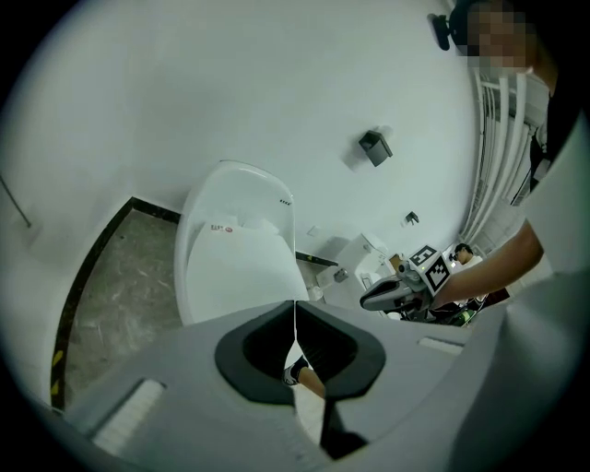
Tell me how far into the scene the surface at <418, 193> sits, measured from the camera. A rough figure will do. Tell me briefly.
I'd estimate 1088 mm.
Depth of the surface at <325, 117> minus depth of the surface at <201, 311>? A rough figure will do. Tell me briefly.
The surface at <325, 117> is 329 mm farther back.
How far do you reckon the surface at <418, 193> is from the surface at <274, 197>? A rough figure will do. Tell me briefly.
It comes to 1453 mm.
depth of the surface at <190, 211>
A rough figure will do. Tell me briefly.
Depth: 324 mm.
